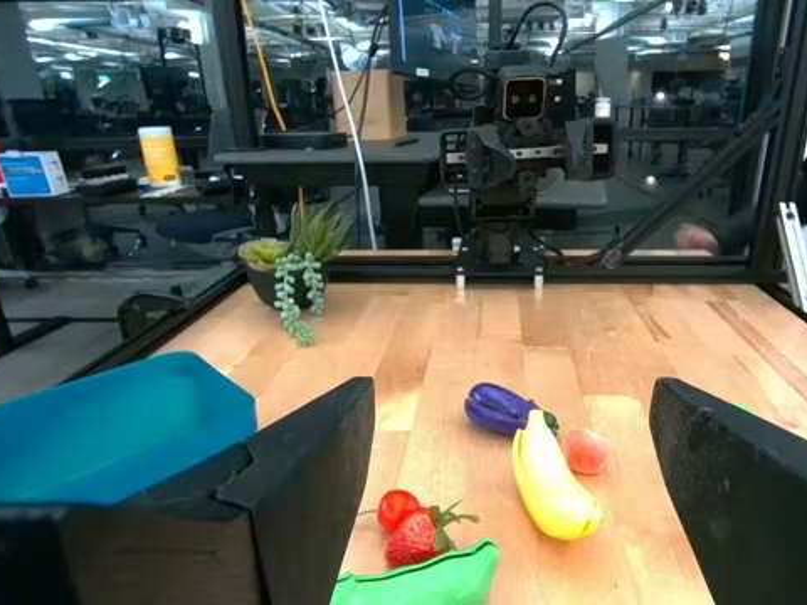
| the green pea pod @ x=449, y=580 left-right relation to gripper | left |
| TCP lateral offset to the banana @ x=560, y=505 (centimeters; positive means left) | -4.0 |
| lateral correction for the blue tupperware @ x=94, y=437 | left |
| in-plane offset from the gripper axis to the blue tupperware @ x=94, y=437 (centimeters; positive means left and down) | 27.1, 15.8 |
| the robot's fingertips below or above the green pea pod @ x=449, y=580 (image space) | above |
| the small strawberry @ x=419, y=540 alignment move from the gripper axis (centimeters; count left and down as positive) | 3.6, 15.6 |
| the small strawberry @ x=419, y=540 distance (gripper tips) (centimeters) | 20.5 |
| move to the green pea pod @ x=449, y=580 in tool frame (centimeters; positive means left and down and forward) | 1.9, 15.1, 9.8 |
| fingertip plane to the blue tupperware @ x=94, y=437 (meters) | 0.226 |
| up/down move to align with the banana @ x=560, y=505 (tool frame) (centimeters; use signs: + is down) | 14.6 |
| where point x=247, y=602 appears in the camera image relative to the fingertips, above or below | below |
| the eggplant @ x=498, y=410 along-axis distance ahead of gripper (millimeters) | 257 |
